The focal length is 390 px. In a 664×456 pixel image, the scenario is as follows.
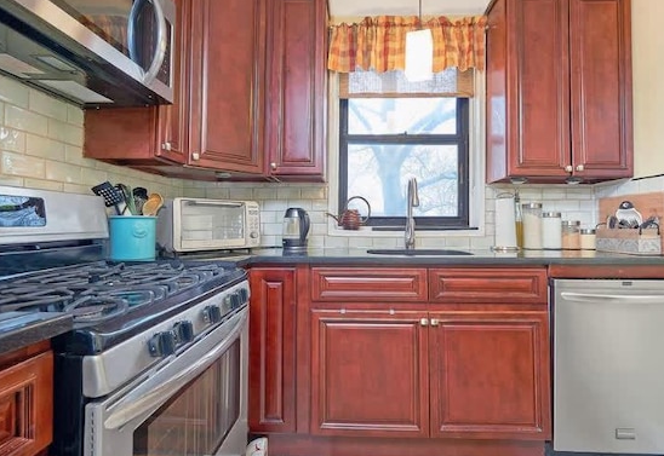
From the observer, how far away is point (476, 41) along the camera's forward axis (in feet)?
7.20

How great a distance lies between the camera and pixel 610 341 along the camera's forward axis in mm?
1575

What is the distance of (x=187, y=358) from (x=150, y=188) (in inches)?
50.4

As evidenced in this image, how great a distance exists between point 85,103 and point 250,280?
3.11ft

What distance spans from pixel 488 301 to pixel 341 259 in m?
0.65

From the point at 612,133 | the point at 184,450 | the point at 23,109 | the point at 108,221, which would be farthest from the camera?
the point at 612,133

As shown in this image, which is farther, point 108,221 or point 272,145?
point 272,145

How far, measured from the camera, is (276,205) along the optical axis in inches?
92.6

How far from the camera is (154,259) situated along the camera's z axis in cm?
164

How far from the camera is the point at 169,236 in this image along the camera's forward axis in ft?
5.65

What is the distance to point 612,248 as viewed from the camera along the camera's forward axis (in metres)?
1.92

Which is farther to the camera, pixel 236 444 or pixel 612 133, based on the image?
pixel 612 133

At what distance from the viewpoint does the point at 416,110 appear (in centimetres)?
239

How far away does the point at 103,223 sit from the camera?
159 cm

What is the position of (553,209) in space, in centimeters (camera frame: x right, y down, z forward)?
(131, -11, 226)

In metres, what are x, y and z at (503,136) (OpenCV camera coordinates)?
(0.91, -0.49, 2.03)

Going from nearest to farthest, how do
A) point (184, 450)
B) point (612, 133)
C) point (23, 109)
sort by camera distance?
point (184, 450), point (23, 109), point (612, 133)

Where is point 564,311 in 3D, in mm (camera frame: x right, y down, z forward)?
(966, 347, 1594)

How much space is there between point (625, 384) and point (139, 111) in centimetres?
229

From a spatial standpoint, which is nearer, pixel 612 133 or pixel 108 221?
pixel 108 221

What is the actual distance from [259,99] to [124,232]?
2.99 ft

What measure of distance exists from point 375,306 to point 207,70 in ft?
4.26

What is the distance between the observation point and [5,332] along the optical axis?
641 mm
